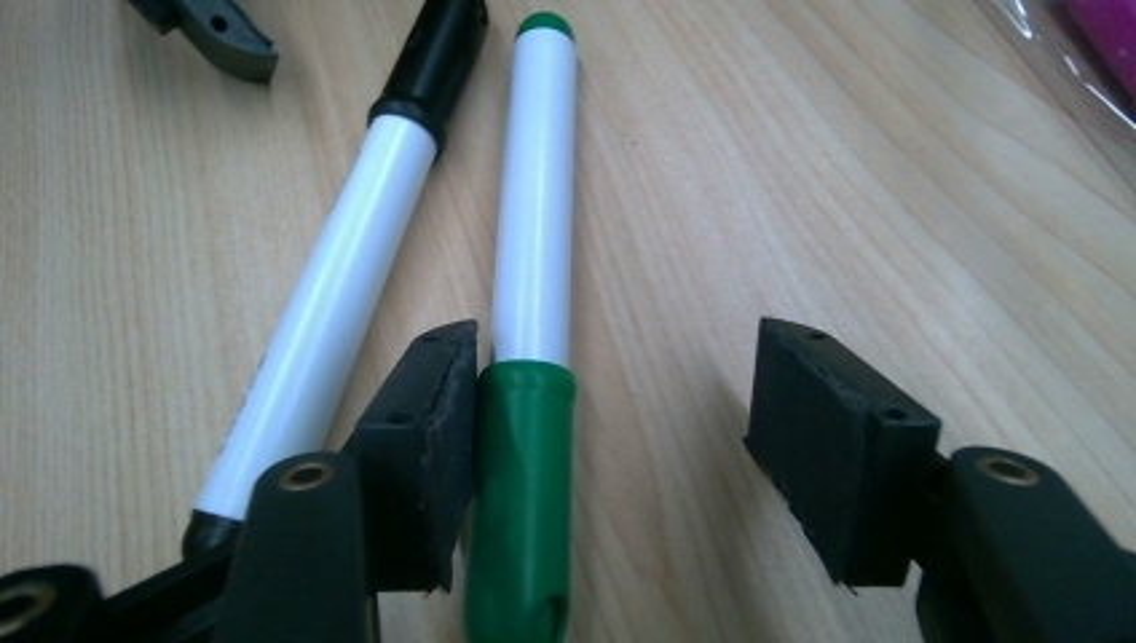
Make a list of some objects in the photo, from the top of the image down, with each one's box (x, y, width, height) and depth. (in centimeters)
- black plastic part: [367, 0, 121, 155]; 12.9 cm
- black marker: [182, 0, 306, 555]; 9.7 cm
- green marker: [466, 13, 110, 630]; 8.2 cm
- black plastic part: [745, 319, 195, 268]; 7.5 cm
- black plastic part: [343, 322, 134, 270]; 7.0 cm
- black plastic part: [946, 447, 190, 196]; 5.5 cm
- black plastic part: [214, 453, 164, 190]; 5.6 cm
- black plastic part: [182, 509, 59, 48]; 8.9 cm

